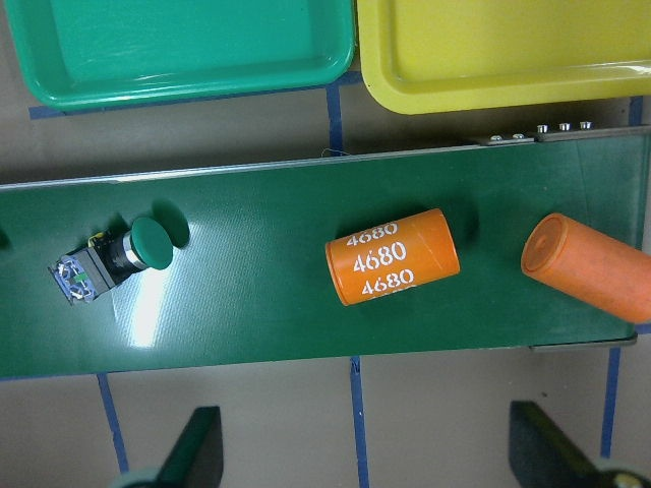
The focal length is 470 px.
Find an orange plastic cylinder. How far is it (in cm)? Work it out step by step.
Position in the image: (401, 254)
Edge pixels: (332, 275), (452, 239)
Size in pixels = √((452 - 332)² + (275 - 239)²) = 125 px
Actual size ≈ 8.0 cm
Distance = focal length · actual size / size in pixels = 470 · 8.0 / 125 = 30.1 cm
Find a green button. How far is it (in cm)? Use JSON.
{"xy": [150, 239], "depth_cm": 32.5}
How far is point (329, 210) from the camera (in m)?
0.332
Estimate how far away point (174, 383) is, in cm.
45.7
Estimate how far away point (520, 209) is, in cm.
32.9
